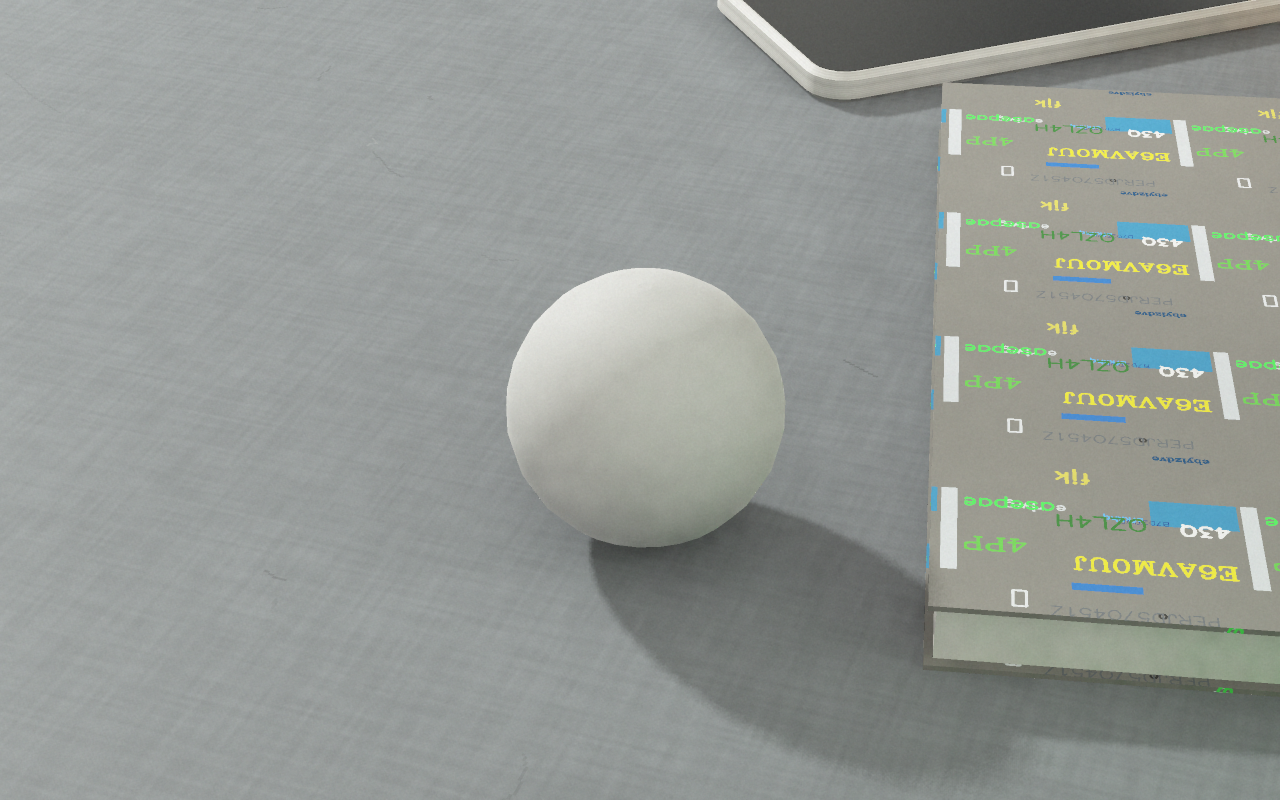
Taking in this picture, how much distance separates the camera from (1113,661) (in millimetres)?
359

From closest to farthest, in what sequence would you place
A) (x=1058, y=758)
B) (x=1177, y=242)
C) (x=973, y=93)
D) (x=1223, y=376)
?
1. (x=1058, y=758)
2. (x=1223, y=376)
3. (x=1177, y=242)
4. (x=973, y=93)

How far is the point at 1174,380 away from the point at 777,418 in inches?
3.32

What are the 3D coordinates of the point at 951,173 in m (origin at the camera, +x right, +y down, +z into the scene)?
(0.068, -0.049, 0.482)

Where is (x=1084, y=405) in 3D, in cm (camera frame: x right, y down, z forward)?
(8.1, 0.1, 40.4)

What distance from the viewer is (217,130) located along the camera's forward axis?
0.532 metres

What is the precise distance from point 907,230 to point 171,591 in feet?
0.621

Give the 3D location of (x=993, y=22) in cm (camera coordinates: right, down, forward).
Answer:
(9.0, -9.6, 56.3)

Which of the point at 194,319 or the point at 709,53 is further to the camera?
the point at 709,53

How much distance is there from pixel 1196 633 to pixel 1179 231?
0.130m

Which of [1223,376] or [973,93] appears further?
[973,93]

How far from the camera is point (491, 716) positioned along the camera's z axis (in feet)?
1.159

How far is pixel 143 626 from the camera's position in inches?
14.68

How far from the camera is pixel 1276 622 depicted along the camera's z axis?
0.351m

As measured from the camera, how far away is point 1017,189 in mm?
475

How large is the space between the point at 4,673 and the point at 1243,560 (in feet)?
0.671

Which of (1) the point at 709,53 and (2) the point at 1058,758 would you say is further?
(1) the point at 709,53

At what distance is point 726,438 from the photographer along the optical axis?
14.35 inches

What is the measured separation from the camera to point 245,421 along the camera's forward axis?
425mm

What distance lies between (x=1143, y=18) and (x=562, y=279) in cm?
18.7

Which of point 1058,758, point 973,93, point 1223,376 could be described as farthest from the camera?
point 973,93

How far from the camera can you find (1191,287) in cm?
44.0

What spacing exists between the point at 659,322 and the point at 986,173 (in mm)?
142
